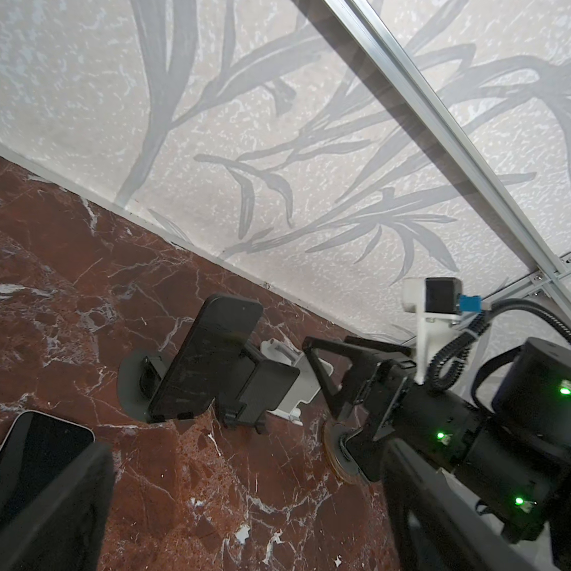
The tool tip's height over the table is 29cm.
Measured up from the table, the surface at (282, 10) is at 33cm.
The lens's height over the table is 37cm.
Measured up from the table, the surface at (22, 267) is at 0cm.
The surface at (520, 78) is 48cm above the table.
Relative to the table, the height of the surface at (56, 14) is 17cm.
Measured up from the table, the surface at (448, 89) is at 41cm.
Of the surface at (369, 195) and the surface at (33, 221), the surface at (33, 221) is lower.
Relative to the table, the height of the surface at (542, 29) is 52cm.
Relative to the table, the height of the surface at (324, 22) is 35cm.
